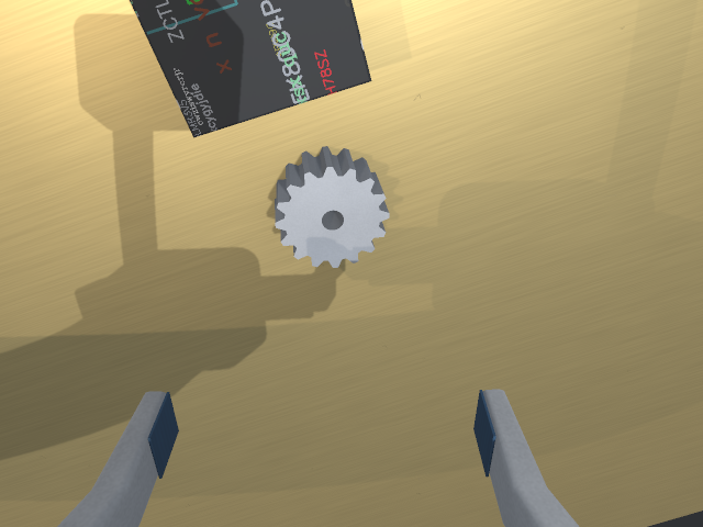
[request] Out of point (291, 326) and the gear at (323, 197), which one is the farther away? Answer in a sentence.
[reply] Point (291, 326) is the more distant one.
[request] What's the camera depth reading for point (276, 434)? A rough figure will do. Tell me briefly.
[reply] Around 33 centimetres.
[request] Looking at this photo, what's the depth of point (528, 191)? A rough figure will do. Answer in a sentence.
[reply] Point (528, 191) sits about 26 centimetres away.
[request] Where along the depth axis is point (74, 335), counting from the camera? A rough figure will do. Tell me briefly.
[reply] Maybe 27 centimetres.
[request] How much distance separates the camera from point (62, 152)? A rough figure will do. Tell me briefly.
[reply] 22 centimetres, roughly.
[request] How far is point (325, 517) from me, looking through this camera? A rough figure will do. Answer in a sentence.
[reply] It's about 38 centimetres away.
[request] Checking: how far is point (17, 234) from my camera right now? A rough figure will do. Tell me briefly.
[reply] Estimated at 24 centimetres.
